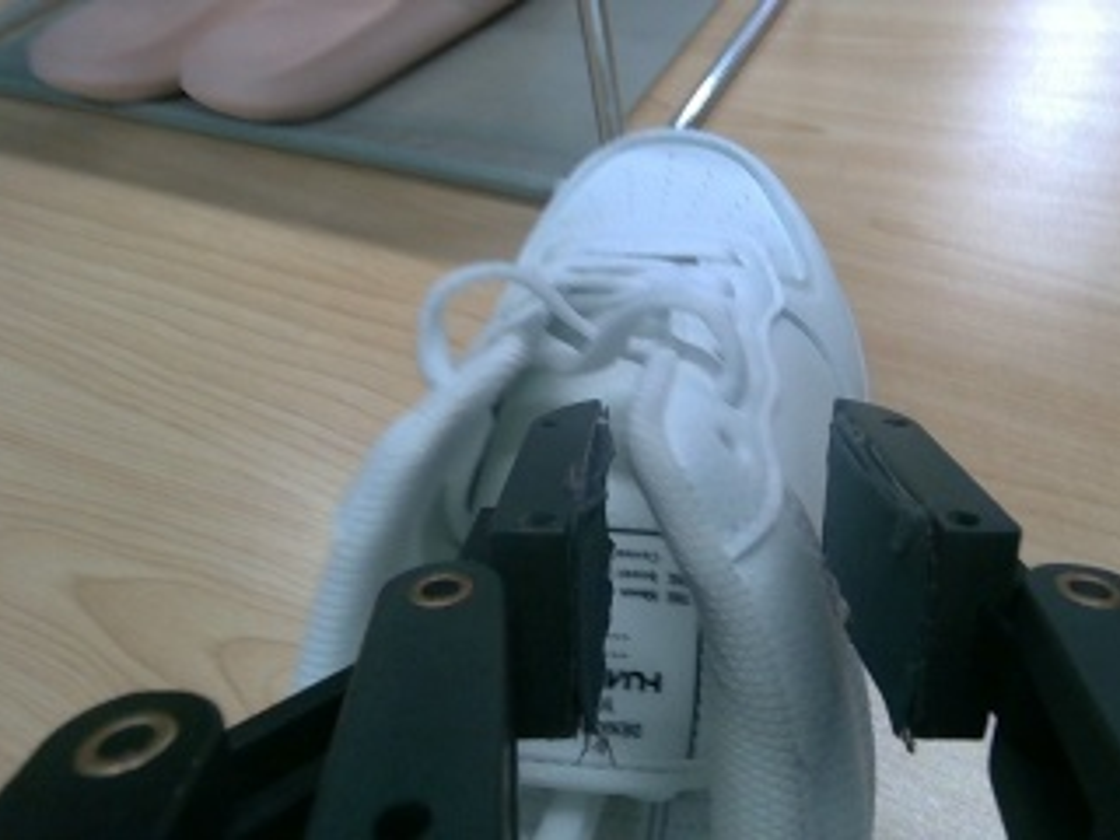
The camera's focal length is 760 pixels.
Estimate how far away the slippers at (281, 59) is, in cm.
38.0
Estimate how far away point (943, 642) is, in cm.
7.5
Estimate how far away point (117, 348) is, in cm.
28.8
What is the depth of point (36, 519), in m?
0.241
